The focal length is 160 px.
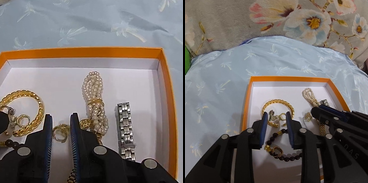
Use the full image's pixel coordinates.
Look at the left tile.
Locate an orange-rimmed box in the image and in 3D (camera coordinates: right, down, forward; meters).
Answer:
[170, 86], at (0.070, -0.003, 0.133)

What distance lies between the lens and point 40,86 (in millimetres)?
189

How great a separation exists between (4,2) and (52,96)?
355 millimetres

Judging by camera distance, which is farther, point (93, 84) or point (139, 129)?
point (93, 84)

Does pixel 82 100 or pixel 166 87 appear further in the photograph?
pixel 82 100

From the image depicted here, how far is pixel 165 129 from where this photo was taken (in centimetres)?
13.0

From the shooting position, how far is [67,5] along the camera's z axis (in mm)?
254

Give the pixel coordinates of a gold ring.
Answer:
(60, 131)

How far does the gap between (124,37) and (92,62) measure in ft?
0.22

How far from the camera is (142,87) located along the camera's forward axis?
0.556 feet

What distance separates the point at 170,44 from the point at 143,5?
7.6 centimetres

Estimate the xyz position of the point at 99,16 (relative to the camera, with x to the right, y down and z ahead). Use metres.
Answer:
(0.016, -0.113, 0.232)

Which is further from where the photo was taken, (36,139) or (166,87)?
(166,87)

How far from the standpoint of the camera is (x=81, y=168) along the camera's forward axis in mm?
69

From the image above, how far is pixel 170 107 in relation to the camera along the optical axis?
0.413 feet

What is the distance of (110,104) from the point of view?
6.44 inches

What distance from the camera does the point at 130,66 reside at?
0.18m

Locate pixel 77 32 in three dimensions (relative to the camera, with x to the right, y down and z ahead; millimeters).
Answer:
(-20, -89, 235)

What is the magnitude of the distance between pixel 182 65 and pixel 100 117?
0.12 metres
